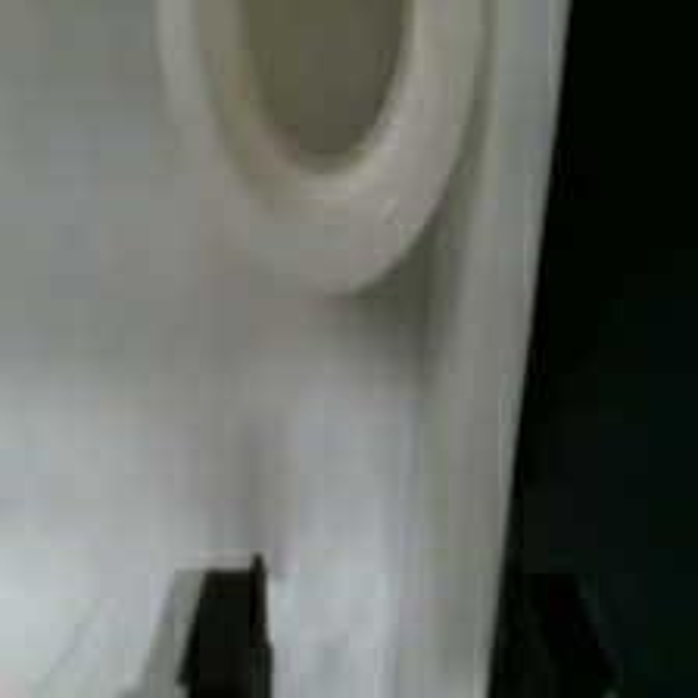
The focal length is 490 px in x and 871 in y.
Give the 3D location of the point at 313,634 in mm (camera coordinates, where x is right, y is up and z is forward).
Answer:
(-8, -32, 95)

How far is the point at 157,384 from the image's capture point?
8.6cm

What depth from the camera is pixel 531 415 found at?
9.1 cm

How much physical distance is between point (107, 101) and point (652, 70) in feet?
0.287

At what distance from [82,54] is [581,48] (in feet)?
0.257

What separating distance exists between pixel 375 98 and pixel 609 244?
0.142 feet

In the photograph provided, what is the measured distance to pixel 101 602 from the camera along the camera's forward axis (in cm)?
9.3

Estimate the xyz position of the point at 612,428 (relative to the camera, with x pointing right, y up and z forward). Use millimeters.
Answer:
(48, -9, 92)

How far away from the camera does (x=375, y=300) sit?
84 millimetres

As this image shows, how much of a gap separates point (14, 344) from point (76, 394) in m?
0.011

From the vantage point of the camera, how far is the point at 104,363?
0.085 m

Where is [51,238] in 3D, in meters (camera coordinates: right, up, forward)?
(-0.049, 0.010, 0.081)

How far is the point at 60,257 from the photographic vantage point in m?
0.081

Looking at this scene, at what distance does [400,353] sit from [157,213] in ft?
0.139

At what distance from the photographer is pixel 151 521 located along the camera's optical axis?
0.296 feet

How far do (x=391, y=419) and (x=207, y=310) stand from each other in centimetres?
3.4

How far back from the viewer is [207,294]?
3.27 inches

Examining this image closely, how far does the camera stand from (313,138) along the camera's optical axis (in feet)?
0.259
